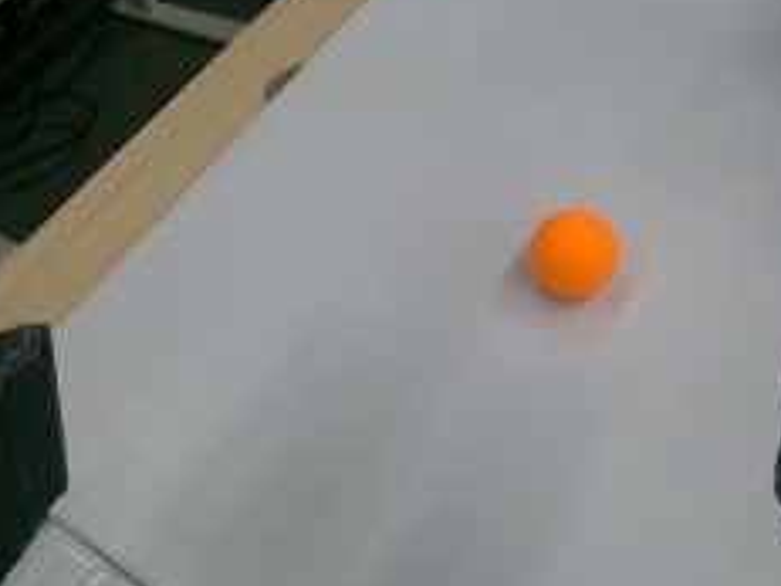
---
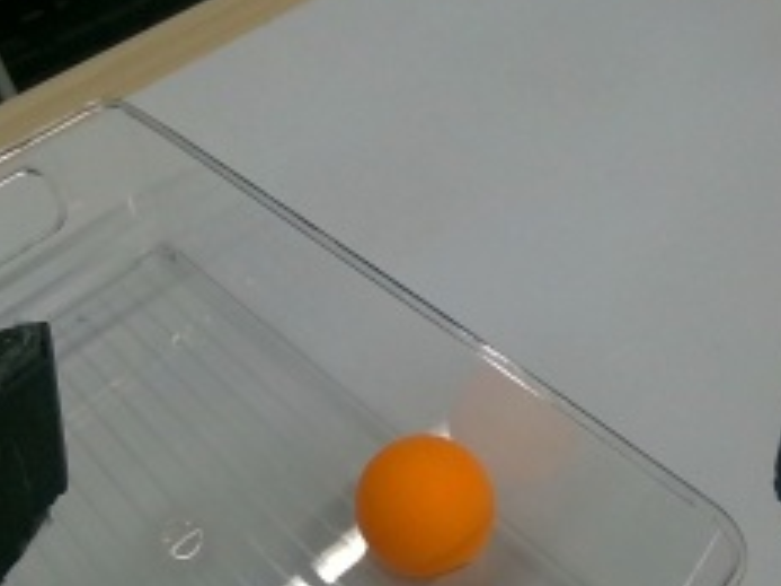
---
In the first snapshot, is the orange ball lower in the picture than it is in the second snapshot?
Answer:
no
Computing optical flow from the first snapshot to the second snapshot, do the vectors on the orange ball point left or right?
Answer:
left
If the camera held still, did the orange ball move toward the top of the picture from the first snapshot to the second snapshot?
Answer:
no
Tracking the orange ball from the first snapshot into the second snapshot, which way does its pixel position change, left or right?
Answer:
left
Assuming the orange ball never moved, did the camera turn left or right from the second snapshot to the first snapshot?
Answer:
left
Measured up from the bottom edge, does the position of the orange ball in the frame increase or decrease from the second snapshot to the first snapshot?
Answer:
increase
